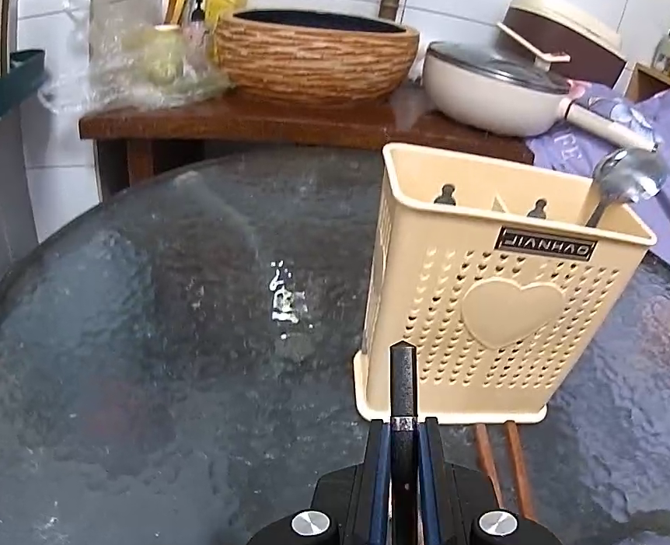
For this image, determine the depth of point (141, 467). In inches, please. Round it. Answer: The depth is 10 inches.
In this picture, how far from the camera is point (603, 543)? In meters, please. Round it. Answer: The camera is 0.22 meters from point (603, 543).
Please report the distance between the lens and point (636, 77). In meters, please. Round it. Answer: That's 1.09 meters.
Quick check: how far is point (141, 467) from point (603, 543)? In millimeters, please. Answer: Straight line: 281 millimeters.
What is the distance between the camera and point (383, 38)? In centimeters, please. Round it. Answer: 72 centimeters or so.
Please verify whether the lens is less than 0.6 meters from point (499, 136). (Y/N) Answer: N
